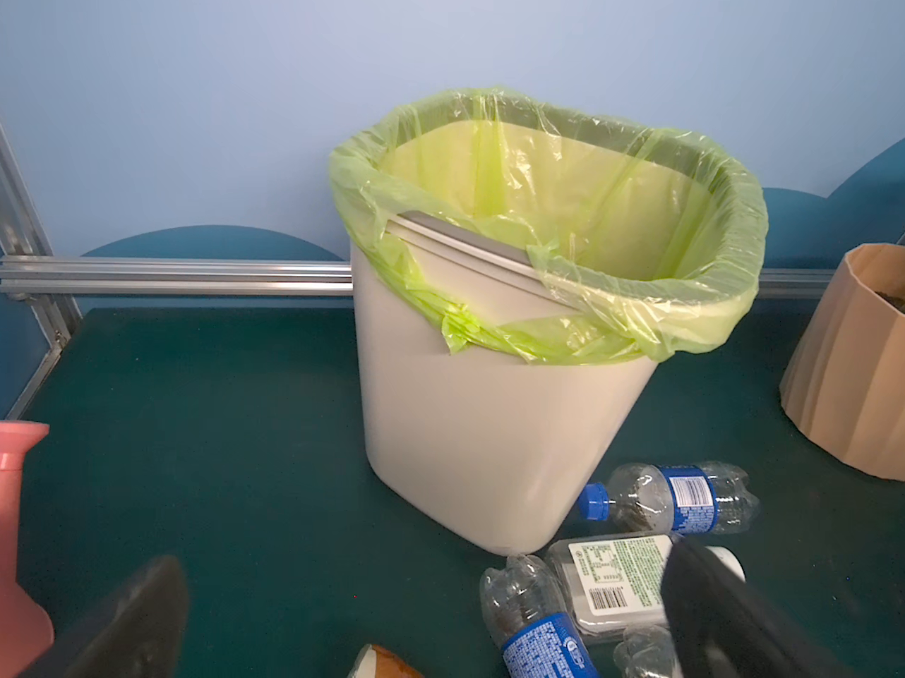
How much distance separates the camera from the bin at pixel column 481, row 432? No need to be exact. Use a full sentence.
The z-distance from the camera to the bin at pixel column 481, row 432 is 33 centimeters.
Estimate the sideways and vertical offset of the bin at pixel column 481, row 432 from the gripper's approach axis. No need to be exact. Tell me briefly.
It's 5 centimeters right and 14 centimeters down.
